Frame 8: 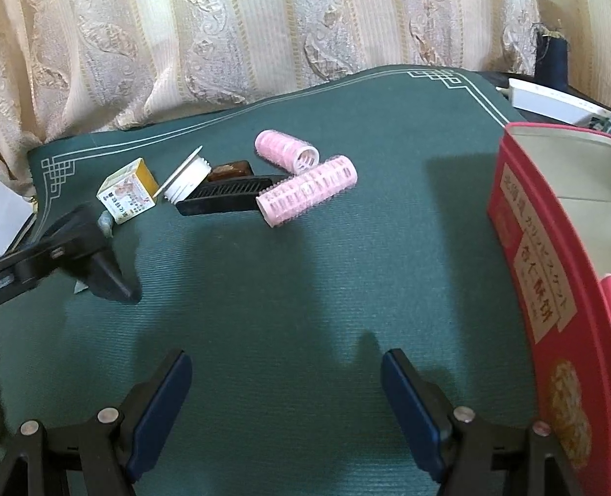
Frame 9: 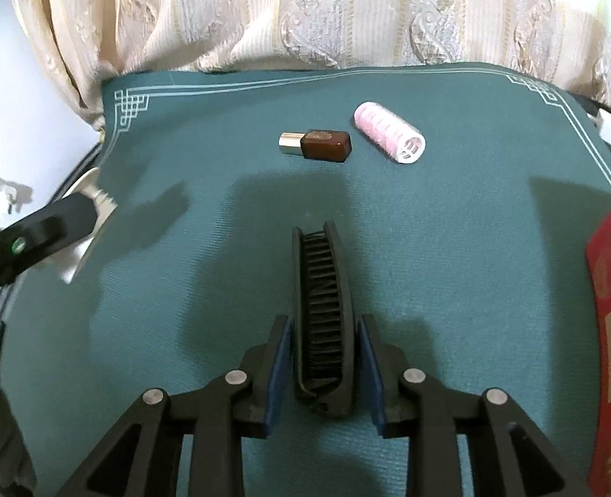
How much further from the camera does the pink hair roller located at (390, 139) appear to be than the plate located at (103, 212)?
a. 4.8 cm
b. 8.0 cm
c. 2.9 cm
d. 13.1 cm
b
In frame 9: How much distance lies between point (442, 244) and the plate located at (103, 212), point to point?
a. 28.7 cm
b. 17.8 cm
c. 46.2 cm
b
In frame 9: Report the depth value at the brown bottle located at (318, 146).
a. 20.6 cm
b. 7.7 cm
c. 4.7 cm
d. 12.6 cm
a
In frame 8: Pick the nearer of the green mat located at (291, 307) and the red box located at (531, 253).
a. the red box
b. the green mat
a
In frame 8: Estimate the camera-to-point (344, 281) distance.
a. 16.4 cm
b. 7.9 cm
a
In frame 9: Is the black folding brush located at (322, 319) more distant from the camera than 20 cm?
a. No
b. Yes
a
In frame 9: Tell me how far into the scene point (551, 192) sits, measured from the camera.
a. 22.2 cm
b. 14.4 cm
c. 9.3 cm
b
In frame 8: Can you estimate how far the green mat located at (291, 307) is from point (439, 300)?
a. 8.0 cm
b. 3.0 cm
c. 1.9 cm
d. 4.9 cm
a
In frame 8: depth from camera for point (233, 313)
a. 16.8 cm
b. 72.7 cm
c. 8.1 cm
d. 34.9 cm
a
